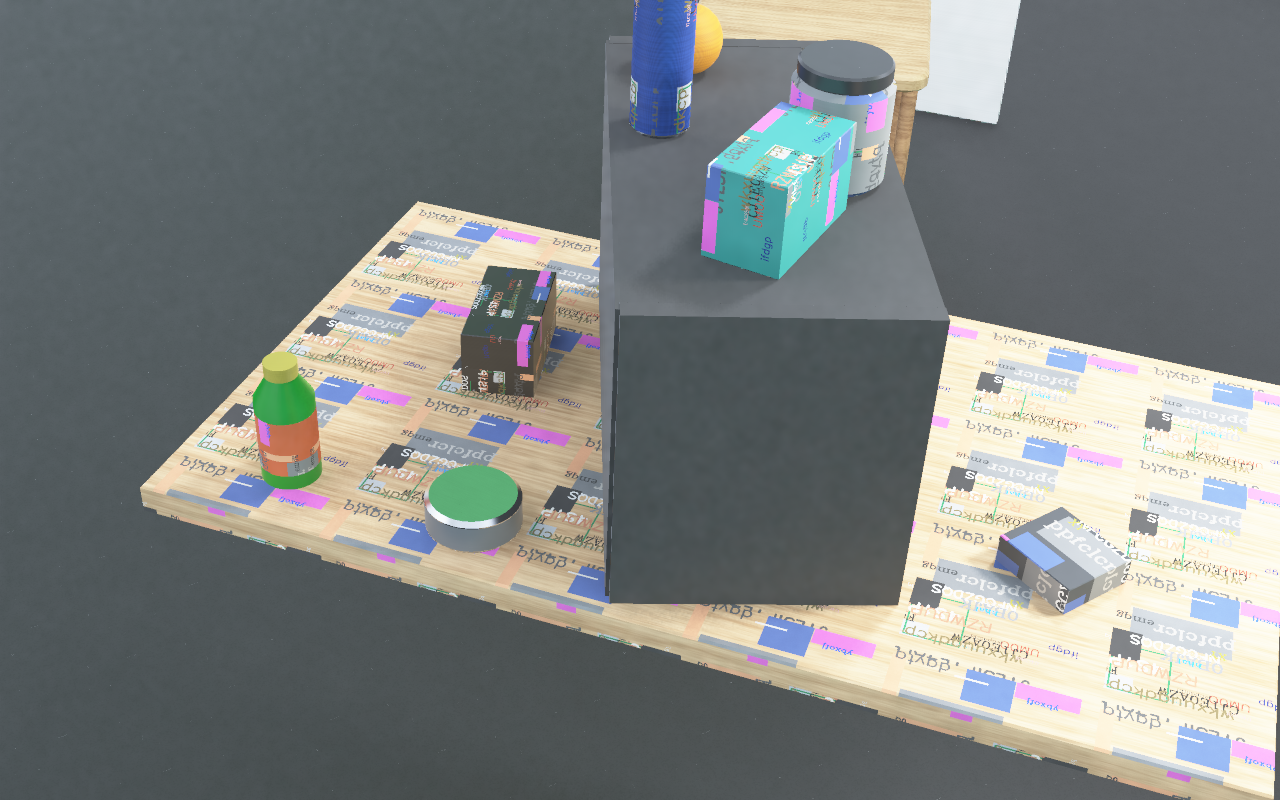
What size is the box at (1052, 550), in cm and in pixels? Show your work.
True size: about 8.9 cm
Opposite edges: (1021, 525), (1104, 592)
Size in pixels = sqrt((1104 - 1021)^2 + (592 - 525)^2) = 107 px
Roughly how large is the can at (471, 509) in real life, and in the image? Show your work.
True size: about 8.3 cm
Opposite edges: (424, 509), (522, 509)
Size in pixels = 522 - 424 = 98 px
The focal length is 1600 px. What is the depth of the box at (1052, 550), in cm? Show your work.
Distance from the camera = focal length * true size / size in pixels = 1600 * 8.9 / 107 = 133.1 cm
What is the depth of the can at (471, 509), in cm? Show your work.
Distance from the camera = focal length * true size / size in pixels = 1600 * 8.3 / 98 = 135.5 cm
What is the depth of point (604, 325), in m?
1.466
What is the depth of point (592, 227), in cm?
325.3
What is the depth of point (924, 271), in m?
1.229
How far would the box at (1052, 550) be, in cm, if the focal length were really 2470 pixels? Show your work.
Distance from the camera = focal length * true size / size in pixels = 2470 * 8.9 / 107 = 205.4 cm
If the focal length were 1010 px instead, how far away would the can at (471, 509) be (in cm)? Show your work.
Distance from the camera = focal length * true size / size in pixels = 1010 * 8.3 / 98 = 85.5 cm
